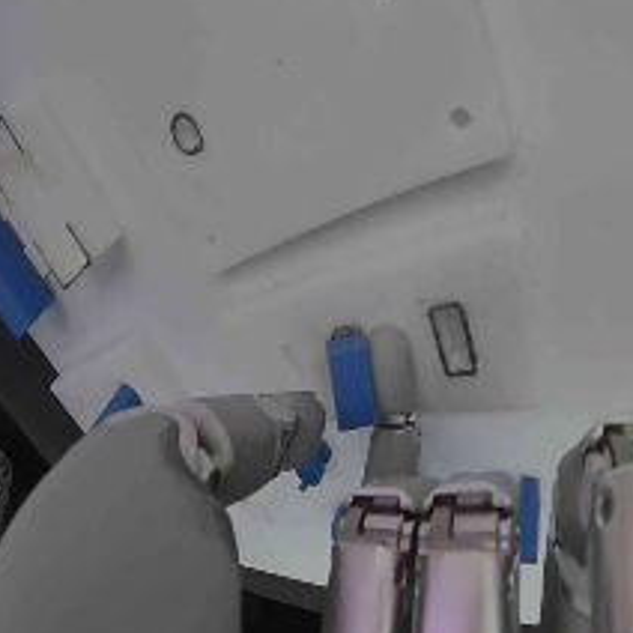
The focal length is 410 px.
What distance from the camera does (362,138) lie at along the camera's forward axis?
0.106 m

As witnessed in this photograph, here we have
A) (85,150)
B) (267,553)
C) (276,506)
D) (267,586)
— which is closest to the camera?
(85,150)

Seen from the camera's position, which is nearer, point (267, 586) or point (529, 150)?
point (529, 150)

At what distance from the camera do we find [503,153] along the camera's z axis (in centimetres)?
9.3

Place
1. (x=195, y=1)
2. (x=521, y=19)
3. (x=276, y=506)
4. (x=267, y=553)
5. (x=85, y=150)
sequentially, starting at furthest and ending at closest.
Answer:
(x=267, y=553)
(x=276, y=506)
(x=85, y=150)
(x=195, y=1)
(x=521, y=19)

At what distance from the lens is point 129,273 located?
0.620 ft

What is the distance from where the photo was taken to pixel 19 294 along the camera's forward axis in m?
0.207

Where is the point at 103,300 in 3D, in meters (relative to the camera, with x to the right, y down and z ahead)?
(-0.120, -0.012, 0.212)

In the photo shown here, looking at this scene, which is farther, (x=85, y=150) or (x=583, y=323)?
(x=85, y=150)

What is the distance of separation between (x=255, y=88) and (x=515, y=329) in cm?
9.3

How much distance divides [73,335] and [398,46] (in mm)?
250

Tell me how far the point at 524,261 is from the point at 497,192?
0.017m

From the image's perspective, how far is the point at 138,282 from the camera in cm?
18.9

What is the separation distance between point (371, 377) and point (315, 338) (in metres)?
0.028

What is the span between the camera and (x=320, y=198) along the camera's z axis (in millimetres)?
120

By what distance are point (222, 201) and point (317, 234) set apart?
33 millimetres

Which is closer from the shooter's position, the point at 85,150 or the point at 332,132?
the point at 332,132

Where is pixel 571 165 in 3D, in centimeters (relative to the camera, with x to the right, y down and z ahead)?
(6.5, -3.4, 9.2)

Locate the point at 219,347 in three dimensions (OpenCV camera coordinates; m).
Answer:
(-0.046, 0.011, 0.190)

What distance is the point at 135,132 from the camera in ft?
0.438

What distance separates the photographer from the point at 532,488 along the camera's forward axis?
142mm

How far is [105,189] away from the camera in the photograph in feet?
0.544

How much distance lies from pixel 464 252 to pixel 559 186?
0.030m
